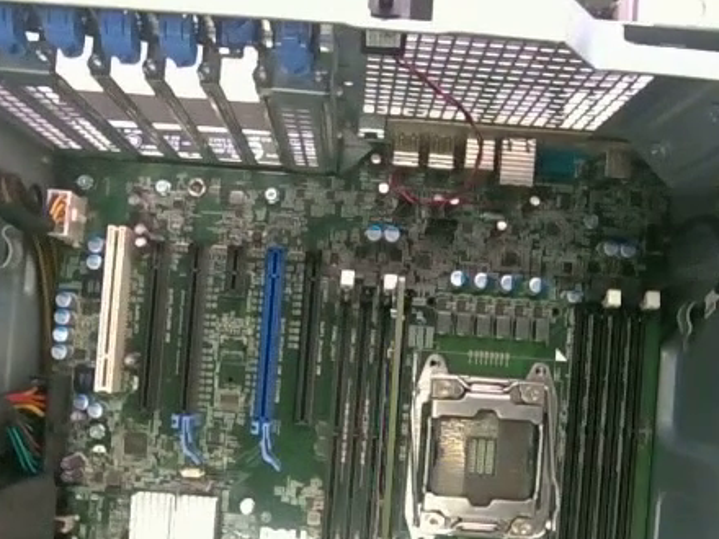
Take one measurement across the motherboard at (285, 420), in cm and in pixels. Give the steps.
Real size ≈ 31.0 cm
Opposite edges: (65, 424), (652, 414)
Size in pixels = √((652 − 65)² + (424 − 414)²) = 587 px
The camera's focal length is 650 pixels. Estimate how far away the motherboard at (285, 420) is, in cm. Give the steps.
Depth = focal length × real size ÷ size in pixels = 650 × 31.0 ÷ 587 = 34.3 cm
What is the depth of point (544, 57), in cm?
23.4
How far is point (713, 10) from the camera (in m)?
0.365
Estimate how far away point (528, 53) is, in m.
0.232
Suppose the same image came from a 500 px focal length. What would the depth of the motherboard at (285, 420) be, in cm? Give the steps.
Depth = focal length × real size ÷ size in pixels = 500 × 31.0 ÷ 587 = 26.4 cm
